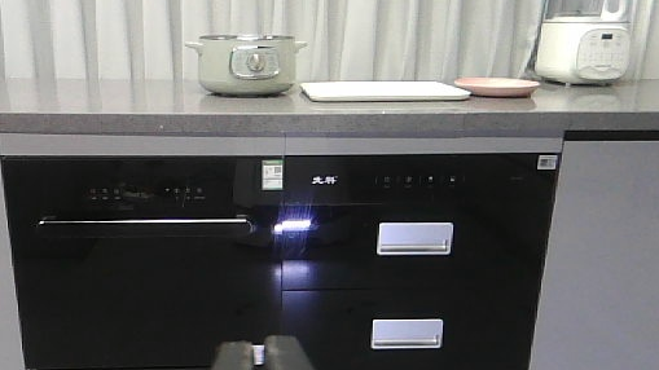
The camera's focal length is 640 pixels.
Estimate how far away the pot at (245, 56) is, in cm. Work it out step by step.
Physical span ≈ 13.5 cm
Opposite edges: (245, 35), (245, 95)
Apparent span = 95 - 35 = 60 px
Depth = focal length × physical span / apparent span = 640 × 13.5 / 60 = 144.0 cm
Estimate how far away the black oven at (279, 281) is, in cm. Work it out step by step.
Physical span ≈ 117.4 cm
Opposite edges: (16, 282), (539, 281)
Apparent span = √((539 - 16)² + (282 - 281)²) = 523 px
Depth = focal length × physical span / apparent span = 640 × 117.4 / 523 = 143.7 cm
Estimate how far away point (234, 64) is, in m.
1.492
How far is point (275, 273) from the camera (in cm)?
144.2
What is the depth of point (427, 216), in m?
1.413
